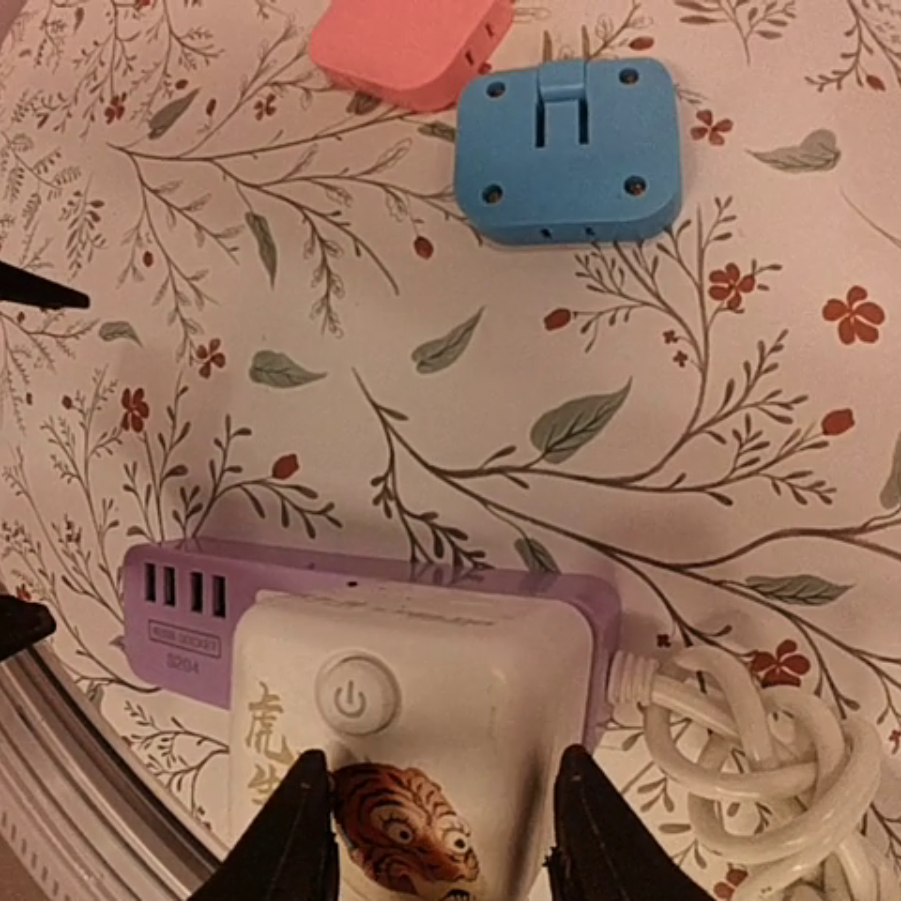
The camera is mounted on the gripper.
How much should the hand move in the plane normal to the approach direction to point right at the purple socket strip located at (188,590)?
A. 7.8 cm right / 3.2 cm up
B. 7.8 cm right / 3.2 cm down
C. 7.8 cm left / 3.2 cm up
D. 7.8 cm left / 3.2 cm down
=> D.
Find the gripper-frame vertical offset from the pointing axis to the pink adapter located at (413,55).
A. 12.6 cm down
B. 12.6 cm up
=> B.
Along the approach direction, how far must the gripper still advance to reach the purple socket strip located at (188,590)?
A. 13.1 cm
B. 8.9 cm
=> B.
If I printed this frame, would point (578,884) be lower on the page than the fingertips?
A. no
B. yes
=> B.
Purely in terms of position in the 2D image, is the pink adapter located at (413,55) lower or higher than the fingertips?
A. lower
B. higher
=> B.
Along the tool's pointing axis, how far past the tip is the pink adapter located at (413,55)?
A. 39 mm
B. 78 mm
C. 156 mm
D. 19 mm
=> C.
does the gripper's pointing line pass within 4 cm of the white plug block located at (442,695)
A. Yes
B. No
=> A.
